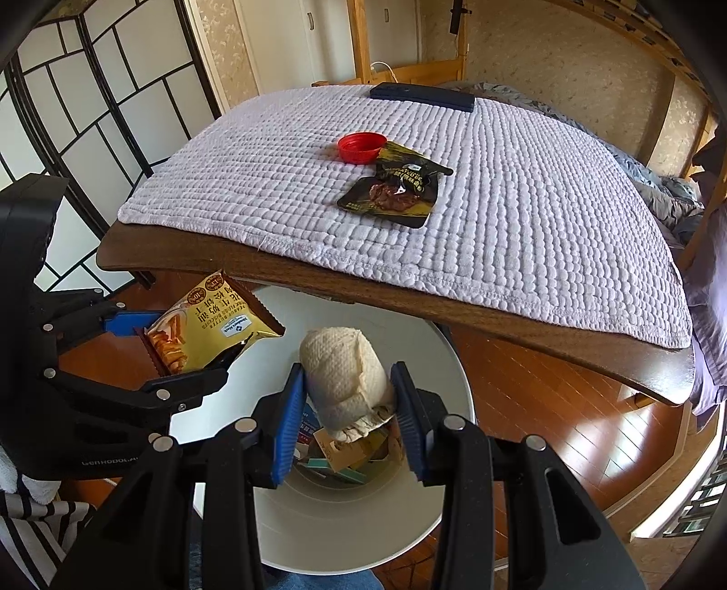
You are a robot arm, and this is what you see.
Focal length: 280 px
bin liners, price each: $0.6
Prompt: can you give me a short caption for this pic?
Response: Two grippers hold a snack packet and a pale wad over a white bin beside a table.

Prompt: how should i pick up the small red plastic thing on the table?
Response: Grip it gently by its rim or sides so the plastic doesn't get squashed or slip away.

Prompt: Compared with the point at [395, 186], is the dark flat case at [422, 96] closer to the camera? Reply YES or NO.
Response: NO.

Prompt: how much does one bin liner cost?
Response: $0.6 each

Prompt: Would the crumpled paper towel wad at [343, 376] be farther from the viewpoint than the red bottle cap at [362, 146]? Reply YES or NO.
Response: NO.

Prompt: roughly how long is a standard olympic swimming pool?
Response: An olympic swimming pool is 50 metres long.

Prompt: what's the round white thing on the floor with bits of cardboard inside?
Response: It looks like a trash bin with some rubbish in it.

Prompt: When you look at this photo, can you tell me which of the two, the lilac quilted mat at [500, 204] or pixel [222, 327], is positioned farther away from the camera that took it?
Response: the lilac quilted mat at [500, 204]

Prompt: Looking at this photo, what's the depth of the wooden table at [408, 295]?
Response: It's roughly 163 millimetres from the lens.

